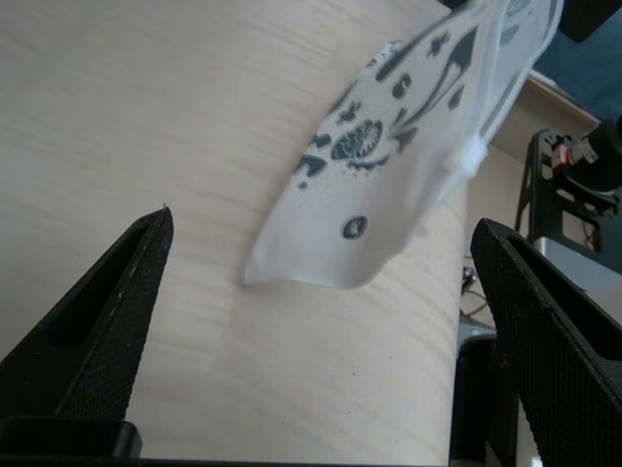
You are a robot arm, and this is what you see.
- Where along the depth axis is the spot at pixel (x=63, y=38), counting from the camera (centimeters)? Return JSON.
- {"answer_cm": 20.8}
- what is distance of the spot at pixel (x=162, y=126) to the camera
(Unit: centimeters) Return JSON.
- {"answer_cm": 20.8}
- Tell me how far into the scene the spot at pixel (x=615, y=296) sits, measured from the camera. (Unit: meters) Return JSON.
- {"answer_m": 0.393}
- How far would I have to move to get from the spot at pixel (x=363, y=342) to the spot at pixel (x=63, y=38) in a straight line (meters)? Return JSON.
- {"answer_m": 0.212}
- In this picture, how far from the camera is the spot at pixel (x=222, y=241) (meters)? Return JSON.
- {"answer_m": 0.192}
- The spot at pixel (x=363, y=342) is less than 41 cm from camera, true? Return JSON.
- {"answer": true}
